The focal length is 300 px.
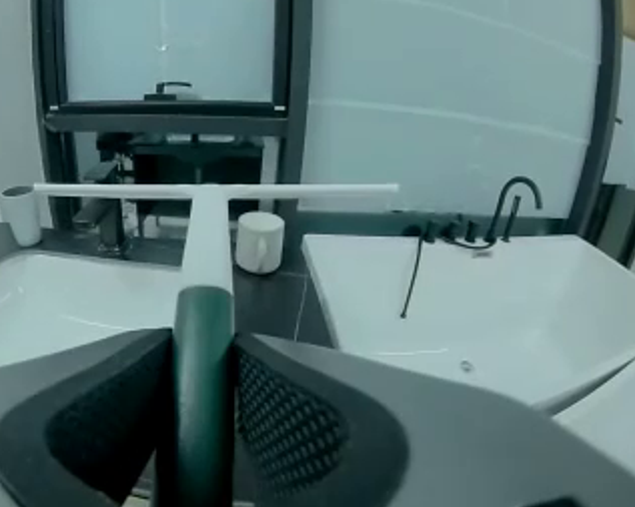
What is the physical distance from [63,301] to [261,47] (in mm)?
920

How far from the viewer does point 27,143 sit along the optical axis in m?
0.639

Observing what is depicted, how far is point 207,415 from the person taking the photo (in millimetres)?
93

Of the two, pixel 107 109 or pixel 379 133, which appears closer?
pixel 107 109

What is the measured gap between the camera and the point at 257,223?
20.74 inches

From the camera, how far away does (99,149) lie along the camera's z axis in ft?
2.809

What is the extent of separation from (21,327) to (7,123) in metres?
0.747

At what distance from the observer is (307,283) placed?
55.9 cm

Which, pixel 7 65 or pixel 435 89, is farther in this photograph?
pixel 435 89

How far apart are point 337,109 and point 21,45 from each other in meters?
1.128

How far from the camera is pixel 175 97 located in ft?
2.661

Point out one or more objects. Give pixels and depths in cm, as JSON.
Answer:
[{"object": "squeegee", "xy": [205, 225], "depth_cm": 13.7}]

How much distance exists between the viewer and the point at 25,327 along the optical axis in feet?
1.022

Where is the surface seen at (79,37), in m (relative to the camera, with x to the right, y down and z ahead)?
(-0.770, -0.729, 0.620)

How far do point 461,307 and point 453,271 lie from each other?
0.131 meters

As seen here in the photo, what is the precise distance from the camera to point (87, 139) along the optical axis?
885 millimetres

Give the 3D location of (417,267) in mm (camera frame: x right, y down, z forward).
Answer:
(361, 56, 1155)

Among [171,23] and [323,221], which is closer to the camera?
[171,23]
